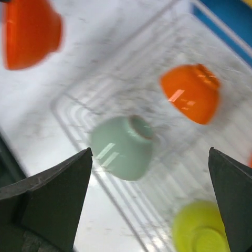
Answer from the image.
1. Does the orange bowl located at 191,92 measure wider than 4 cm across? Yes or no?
Yes.
